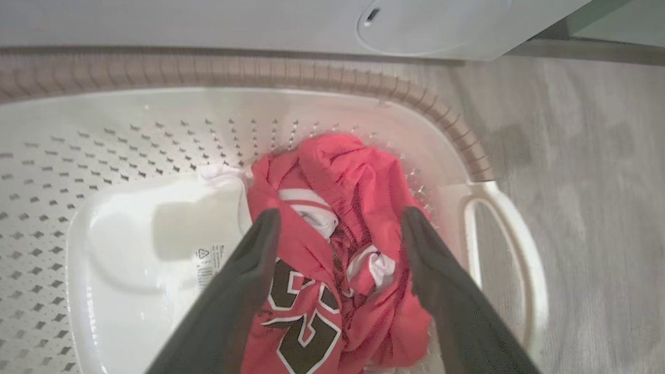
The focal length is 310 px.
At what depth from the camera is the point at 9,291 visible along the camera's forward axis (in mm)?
205

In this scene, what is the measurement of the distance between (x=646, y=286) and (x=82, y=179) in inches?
27.69

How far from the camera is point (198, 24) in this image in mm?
211

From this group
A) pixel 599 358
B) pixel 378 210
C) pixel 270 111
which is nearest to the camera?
pixel 270 111

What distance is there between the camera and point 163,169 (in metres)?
0.257

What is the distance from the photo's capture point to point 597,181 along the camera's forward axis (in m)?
0.424

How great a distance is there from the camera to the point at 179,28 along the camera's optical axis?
21.3 cm

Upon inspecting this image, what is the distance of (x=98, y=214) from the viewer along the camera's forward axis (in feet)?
0.910

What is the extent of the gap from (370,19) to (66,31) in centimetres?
20.6

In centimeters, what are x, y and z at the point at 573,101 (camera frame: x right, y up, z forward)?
(35.2, 12.5, 42.8)

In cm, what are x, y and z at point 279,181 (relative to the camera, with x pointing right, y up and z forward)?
(-4.2, 0.4, 24.6)

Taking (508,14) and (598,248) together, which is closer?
(508,14)

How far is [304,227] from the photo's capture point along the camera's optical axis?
0.803 feet

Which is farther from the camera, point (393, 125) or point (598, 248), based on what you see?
point (598, 248)

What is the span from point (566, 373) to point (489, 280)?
17.8cm

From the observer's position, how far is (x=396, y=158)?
21.7 cm

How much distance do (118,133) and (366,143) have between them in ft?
0.516

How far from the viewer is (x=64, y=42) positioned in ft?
0.727

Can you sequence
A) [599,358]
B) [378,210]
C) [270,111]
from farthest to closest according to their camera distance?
[599,358]
[378,210]
[270,111]

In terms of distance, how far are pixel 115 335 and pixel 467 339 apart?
0.319 m

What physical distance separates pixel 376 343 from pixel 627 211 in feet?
1.539

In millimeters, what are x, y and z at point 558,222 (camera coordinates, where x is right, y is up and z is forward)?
(304, -48, 400)

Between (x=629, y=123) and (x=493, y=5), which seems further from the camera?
(x=629, y=123)
